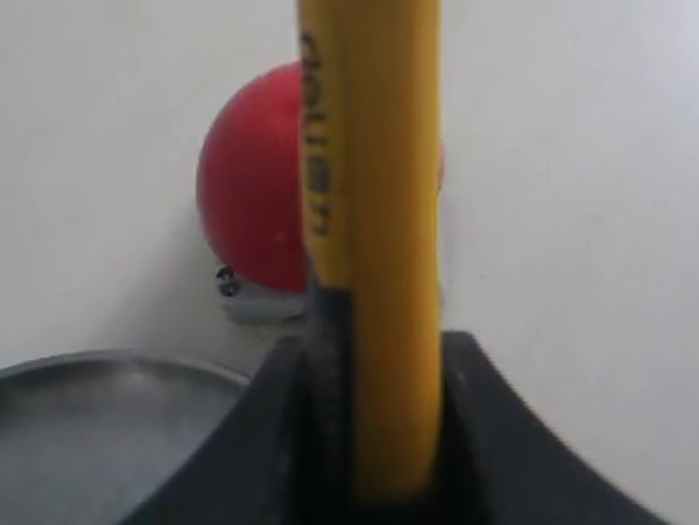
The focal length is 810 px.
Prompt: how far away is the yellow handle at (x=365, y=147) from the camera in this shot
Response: I'd say 7.2 cm.

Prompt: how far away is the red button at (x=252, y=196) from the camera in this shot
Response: I'd say 26.0 cm.

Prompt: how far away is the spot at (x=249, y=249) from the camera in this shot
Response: I'd say 26.5 cm.

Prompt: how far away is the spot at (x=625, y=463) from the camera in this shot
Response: I'd say 26.7 cm.

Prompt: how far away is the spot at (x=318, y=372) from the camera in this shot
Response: I'd say 8.6 cm.

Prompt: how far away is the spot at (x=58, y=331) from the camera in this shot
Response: I'd say 32.2 cm.

